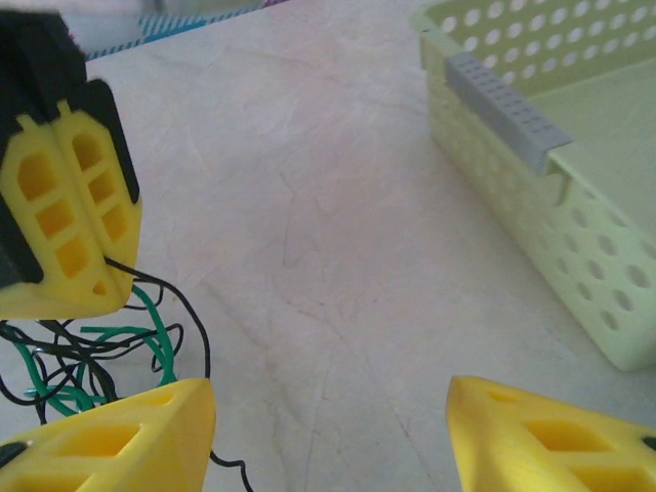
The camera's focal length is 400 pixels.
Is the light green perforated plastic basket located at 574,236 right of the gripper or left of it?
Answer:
Right
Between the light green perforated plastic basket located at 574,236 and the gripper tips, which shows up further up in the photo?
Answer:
The light green perforated plastic basket located at 574,236
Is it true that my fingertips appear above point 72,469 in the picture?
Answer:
Yes
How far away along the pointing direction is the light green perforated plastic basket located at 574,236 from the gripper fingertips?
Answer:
75 millimetres
